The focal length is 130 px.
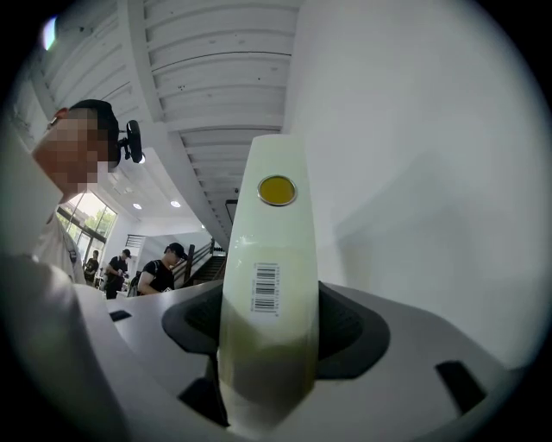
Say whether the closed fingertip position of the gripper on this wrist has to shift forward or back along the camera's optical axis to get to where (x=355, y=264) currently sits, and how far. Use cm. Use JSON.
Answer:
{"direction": "forward", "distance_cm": 12.7}

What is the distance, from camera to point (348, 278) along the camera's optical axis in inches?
9.83

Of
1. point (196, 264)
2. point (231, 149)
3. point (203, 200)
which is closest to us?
point (231, 149)

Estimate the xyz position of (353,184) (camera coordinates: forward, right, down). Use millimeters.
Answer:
(244, 161, -72)

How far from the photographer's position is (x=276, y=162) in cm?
12.8

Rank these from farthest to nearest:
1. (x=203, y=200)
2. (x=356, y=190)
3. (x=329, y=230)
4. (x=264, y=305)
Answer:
1. (x=203, y=200)
2. (x=329, y=230)
3. (x=356, y=190)
4. (x=264, y=305)

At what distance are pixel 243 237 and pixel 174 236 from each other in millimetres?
4788

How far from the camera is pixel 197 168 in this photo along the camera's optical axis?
159.1 centimetres

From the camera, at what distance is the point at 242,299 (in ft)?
0.280

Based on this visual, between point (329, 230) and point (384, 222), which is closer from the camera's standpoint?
point (384, 222)

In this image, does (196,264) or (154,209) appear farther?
(196,264)

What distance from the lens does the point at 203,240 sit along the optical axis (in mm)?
5747

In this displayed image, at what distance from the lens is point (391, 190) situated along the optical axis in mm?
155

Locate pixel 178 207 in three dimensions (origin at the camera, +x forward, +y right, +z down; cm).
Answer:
(371.2, -320.7, -37.3)

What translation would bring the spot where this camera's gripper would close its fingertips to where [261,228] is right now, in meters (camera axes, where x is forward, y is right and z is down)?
(0.000, -0.005, -0.045)

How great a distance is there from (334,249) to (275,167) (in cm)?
27.6

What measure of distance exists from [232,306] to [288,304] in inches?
1.64

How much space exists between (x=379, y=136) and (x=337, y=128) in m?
0.148

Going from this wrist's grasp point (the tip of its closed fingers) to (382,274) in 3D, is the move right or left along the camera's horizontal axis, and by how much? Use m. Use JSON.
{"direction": "right", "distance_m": 0.178}

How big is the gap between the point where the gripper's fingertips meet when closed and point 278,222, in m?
0.051

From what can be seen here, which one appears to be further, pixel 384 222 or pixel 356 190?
pixel 356 190

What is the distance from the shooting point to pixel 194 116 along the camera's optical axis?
86.8cm

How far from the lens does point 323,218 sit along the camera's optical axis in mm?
383

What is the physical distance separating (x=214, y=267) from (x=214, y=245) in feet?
6.407

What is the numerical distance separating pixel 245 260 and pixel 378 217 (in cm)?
21.3

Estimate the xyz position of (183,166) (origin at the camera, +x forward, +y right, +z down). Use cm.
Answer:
(137.9, -117.5, -66.9)

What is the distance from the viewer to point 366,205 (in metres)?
0.211
